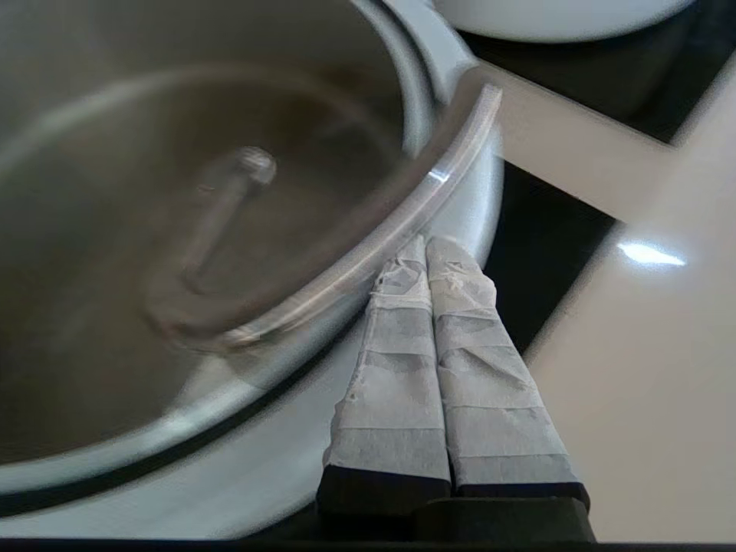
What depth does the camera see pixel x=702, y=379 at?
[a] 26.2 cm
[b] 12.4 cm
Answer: [a] 26.2 cm
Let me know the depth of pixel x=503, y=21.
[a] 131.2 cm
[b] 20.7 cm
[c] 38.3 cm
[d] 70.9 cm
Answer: [c] 38.3 cm
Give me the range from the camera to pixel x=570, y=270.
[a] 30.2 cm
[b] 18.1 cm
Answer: [a] 30.2 cm
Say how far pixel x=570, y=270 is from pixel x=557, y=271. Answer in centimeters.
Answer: 0.8 cm
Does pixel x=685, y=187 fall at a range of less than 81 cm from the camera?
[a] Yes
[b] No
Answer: [a] Yes
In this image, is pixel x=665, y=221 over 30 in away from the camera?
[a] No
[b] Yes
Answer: [a] No
